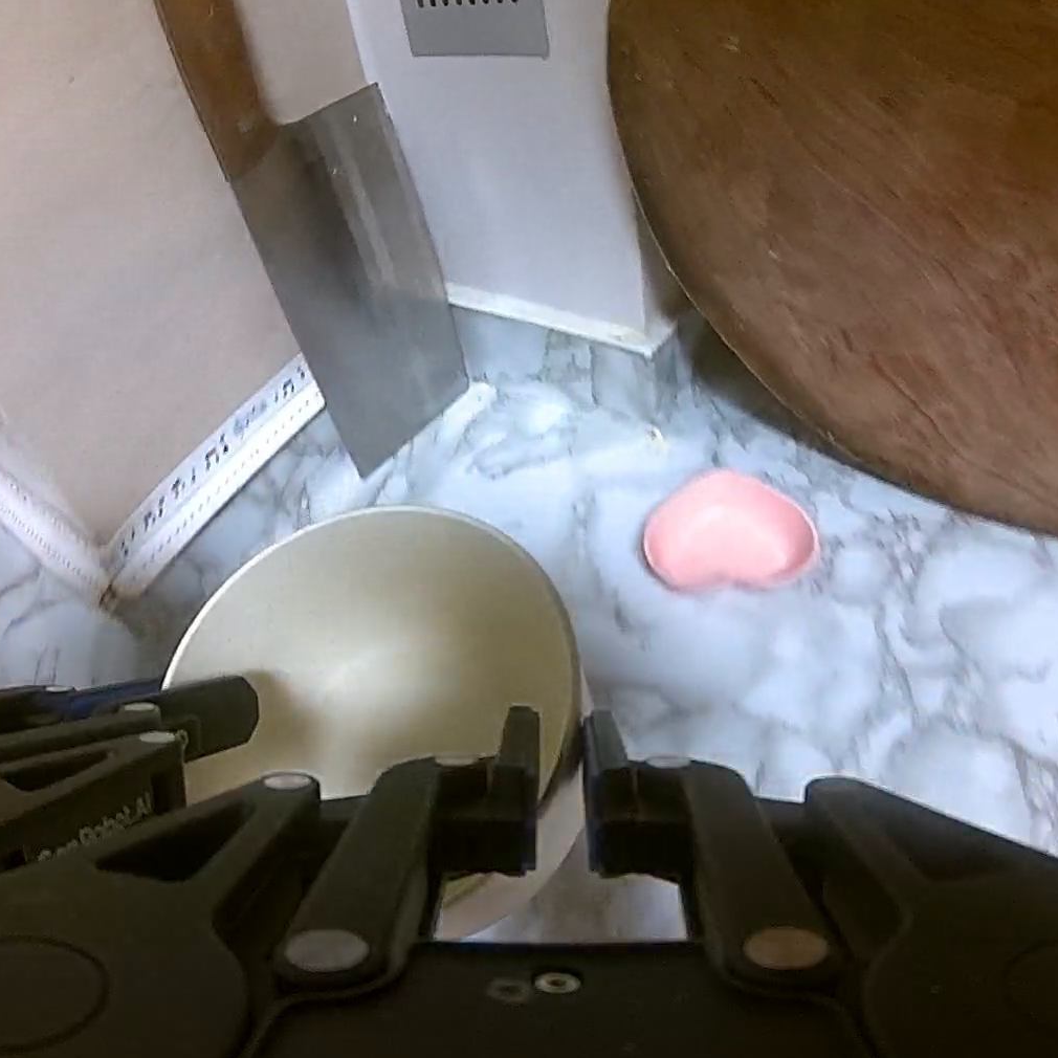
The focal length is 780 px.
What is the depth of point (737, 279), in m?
0.314
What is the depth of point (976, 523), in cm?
35.2
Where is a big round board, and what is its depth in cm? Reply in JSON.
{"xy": [1029, 167], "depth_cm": 21.1}
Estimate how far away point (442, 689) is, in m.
0.198
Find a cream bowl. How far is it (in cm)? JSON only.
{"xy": [379, 638], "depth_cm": 20.3}
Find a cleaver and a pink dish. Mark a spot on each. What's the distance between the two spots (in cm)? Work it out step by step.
Cleaver: pixel (358, 324), depth ~ 37.9 cm
Pink dish: pixel (730, 530), depth ~ 35.2 cm
Difference in the image plane ~ 20.9 cm
Depth difference = 37.9 - 35.2 = 2.7 cm
Distance = sqrt(difference in the image plane**2 + depth difference**2) = sqrt(20.9**2 + 2.7**2) = 21.1 cm
